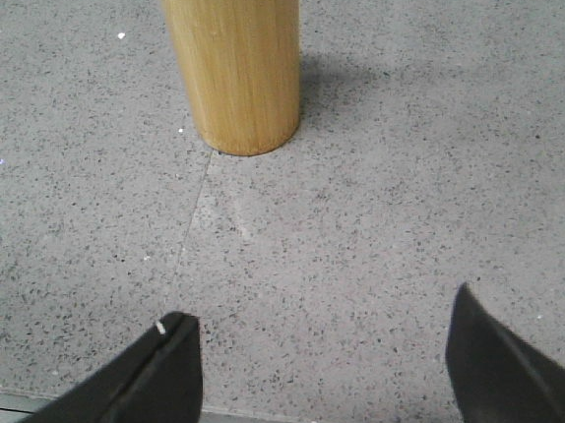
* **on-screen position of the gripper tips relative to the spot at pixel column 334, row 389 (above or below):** Above.
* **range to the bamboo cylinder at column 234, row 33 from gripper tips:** 20.3cm.
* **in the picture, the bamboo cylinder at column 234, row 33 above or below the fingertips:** Above.
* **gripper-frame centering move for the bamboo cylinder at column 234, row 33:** 4.7cm left, then 6.8cm up.
